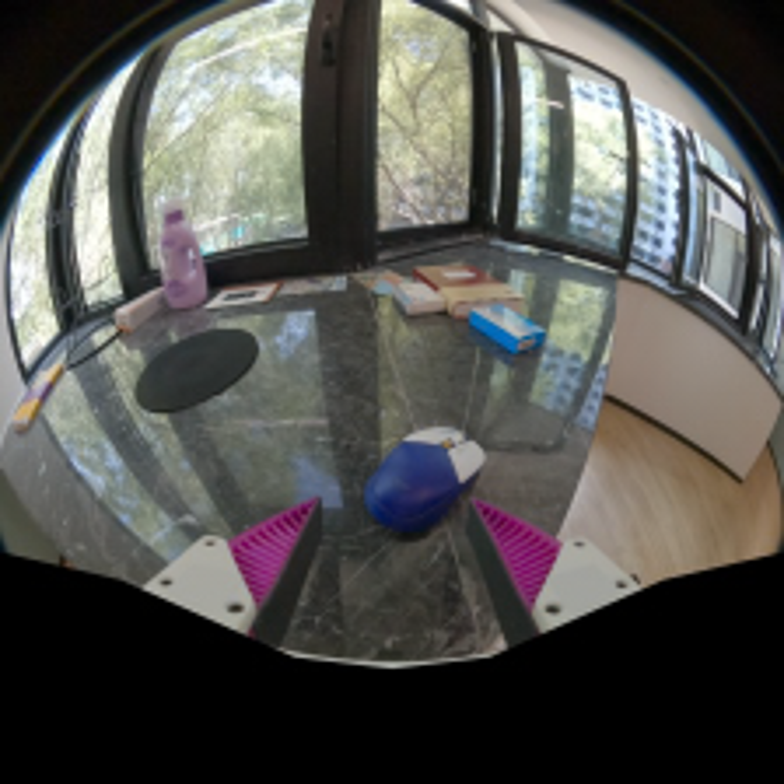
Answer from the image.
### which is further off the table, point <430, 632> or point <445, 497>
point <445, 497>

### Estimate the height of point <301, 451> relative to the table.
approximately 0.0 in

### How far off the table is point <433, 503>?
approximately 1.1 in

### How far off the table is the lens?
approximately 8.5 in

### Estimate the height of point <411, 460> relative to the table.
approximately 1.6 in

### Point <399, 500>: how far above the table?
approximately 1.2 in

